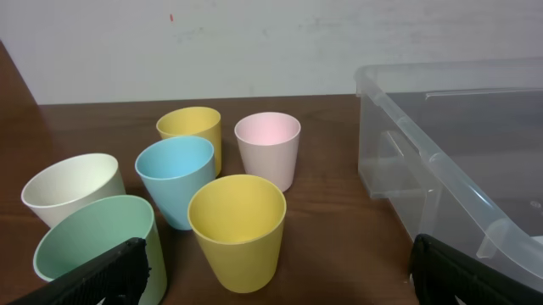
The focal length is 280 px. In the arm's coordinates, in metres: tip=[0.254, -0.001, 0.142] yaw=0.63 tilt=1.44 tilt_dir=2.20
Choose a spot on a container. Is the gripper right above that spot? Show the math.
Container: at (455, 124)
Spot straight below the gripper: below the picture
Error right in the picture: about 0.246 m
Error up in the picture: about 0.271 m
Picture right, in the arm's axes = (cos(yaw), sin(yaw)) = (cos(0.63), sin(0.63)) = (0.808, 0.589)
Picture up, in the arm's axes = (-sin(yaw), cos(yaw)) = (-0.589, 0.808)
Move = error right * picture right + error up * picture up = 0.246 * (0.808, 0.589) + 0.271 * (-0.589, 0.808) = (0.039, 0.364) m
New position = tip + move = (0.254, -0.001) + (0.039, 0.364) = (0.293, 0.363) m
Distance to move = sqrt(0.039^2 + 0.364^2) = 0.366 m
Lined up (within 0.02 m)? 0.366 >= 0.02, so no
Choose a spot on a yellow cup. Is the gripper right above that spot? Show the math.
Yellow cup: at (238, 204)
Spot straight below the gripper: below the picture
Error right in the picture: about -0.032 m
Error up in the picture: about 0.124 m
Picture right, in the arm's axes = (cos(yaw), sin(yaw)) = (cos(0.63), sin(0.63)) = (0.808, 0.589)
Picture up, in the arm's axes = (-sin(yaw), cos(yaw)) = (-0.589, 0.808)
Move = error right * picture right + error up * picture up = -0.032 * (0.808, 0.589) + 0.124 * (-0.589, 0.808) = (-0.099, 0.081) m
New position = tip + move = (0.254, -0.001) + (-0.099, 0.081) = (0.155, 0.080) m
Distance to move = sqrt((-0.099)^2 + 0.081^2) = 0.128 m
Lined up (within 0.02 m)? 0.128 >= 0.02, so no
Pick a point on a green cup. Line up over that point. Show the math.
Green cup: at (115, 219)
Spot straight below the gripper: below the picture
Error right in the picture: about -0.135 m
Error up in the picture: about 0.102 m
Picture right, in the arm's axes = (cos(yaw), sin(yaw)) = (cos(0.63), sin(0.63)) = (0.808, 0.589)
Picture up, in the arm's axes = (-sin(yaw), cos(yaw)) = (-0.589, 0.808)
Move = error right * picture right + error up * picture up = -0.135 * (0.808, 0.589) + 0.102 * (-0.589, 0.808) = (-0.169, 0.003) m
New position = tip + move = (0.254, -0.001) + (-0.169, 0.003) = (0.085, 0.002) m
Distance to move = sqrt((-0.169)^2 + 0.003^2) = 0.169 m
Lined up to begin with (within 0.02 m)? 0.169 >= 0.02, so no
